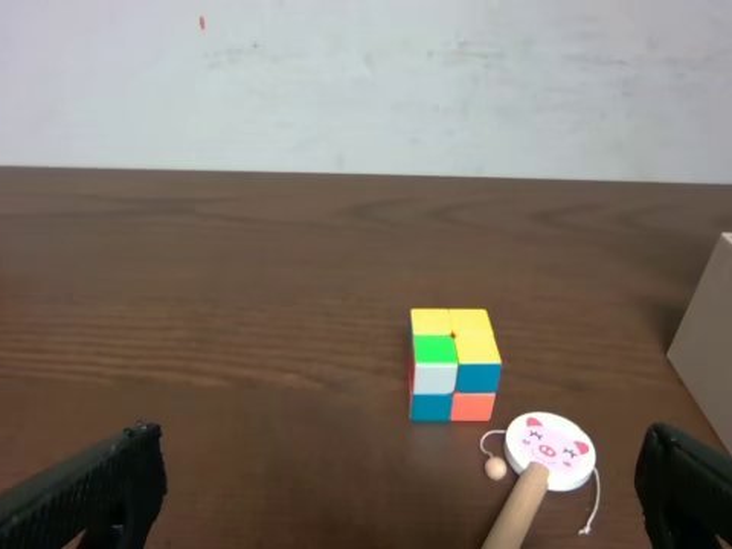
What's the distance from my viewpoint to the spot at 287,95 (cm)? 57.2 cm
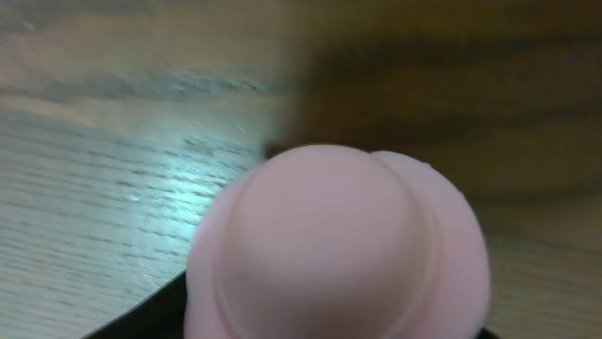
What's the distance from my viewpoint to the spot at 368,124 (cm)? 8.7 cm
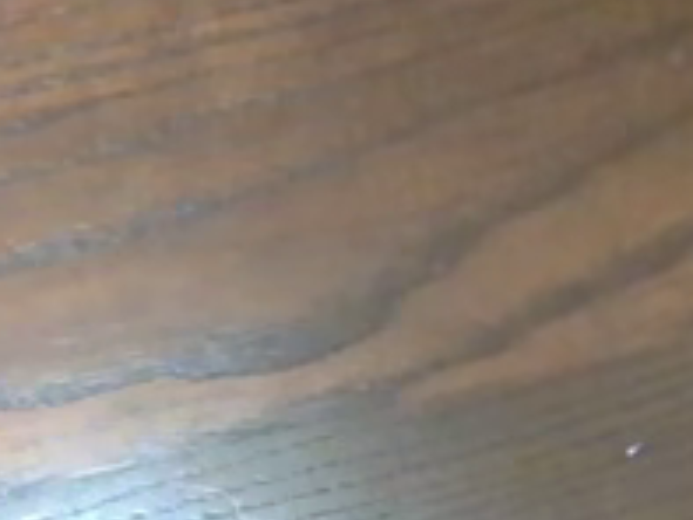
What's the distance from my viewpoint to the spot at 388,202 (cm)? 24.4 cm
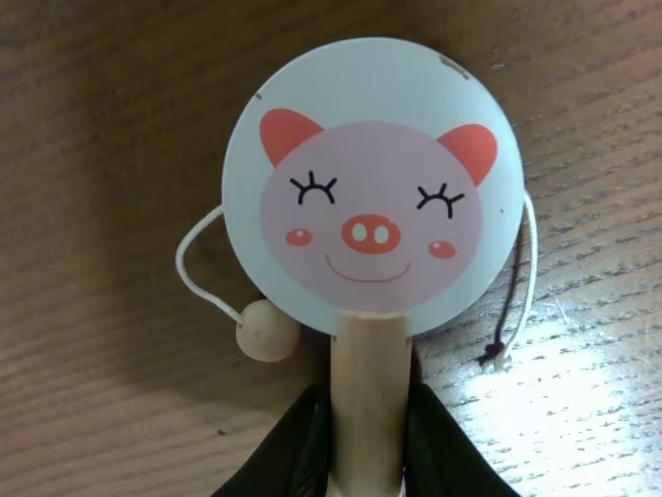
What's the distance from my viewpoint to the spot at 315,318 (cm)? 7.9 cm
